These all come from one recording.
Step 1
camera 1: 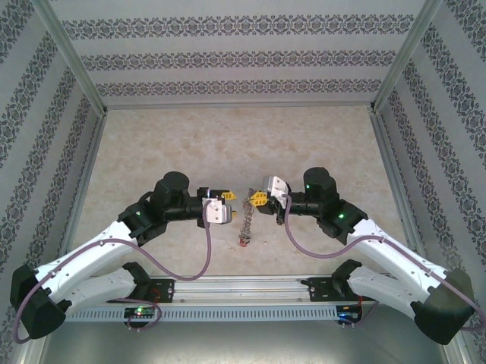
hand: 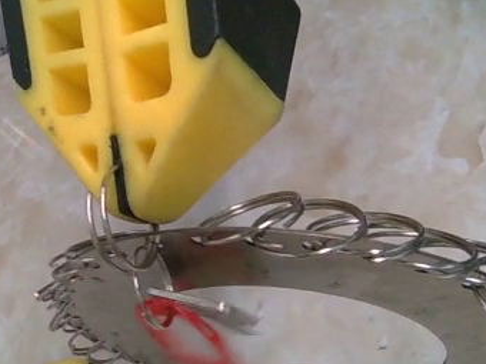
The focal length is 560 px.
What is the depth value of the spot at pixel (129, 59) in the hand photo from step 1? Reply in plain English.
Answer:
I'd say 0.108 metres.
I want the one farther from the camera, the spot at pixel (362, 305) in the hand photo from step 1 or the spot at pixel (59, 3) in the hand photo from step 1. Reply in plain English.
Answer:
The spot at pixel (362, 305) in the hand photo from step 1, by depth.
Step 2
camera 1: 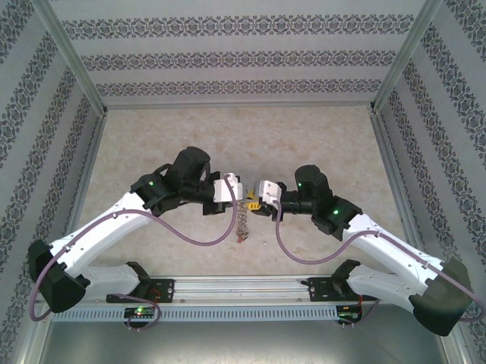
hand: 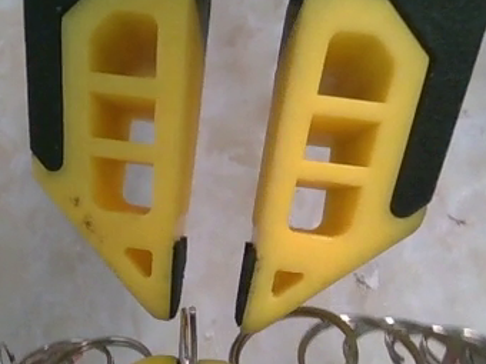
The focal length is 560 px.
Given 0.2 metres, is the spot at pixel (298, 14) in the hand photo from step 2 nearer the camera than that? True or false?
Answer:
True.
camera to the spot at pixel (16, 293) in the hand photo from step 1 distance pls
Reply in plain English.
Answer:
Estimated at 0.468 metres.
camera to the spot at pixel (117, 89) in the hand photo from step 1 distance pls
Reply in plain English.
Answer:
Depth: 0.108 metres.
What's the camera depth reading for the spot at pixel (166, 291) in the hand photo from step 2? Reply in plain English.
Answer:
The depth is 0.101 metres.
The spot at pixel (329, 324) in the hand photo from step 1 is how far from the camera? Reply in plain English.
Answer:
Estimated at 0.333 metres.
